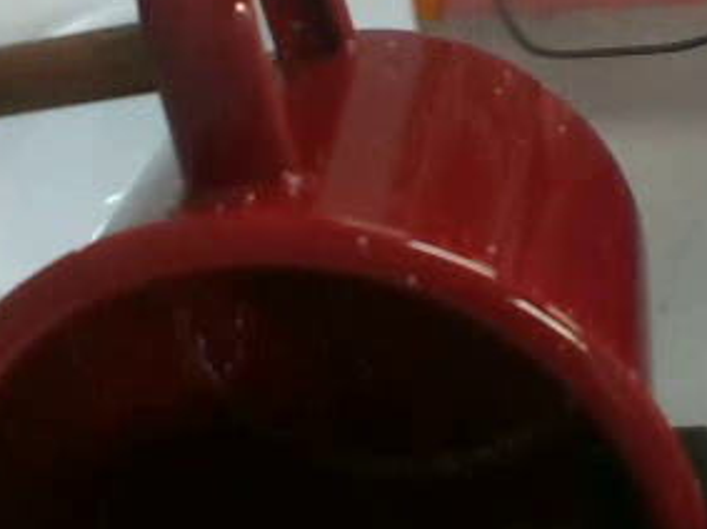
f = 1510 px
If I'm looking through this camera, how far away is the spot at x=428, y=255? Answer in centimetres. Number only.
13.1
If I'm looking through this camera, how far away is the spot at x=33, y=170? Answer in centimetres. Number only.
45.1
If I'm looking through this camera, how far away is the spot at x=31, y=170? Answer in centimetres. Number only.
45.1
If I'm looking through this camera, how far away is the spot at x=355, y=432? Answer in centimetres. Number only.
21.9
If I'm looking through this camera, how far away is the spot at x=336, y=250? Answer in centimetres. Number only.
13.1
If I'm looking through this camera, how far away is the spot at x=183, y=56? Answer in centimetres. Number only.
13.3
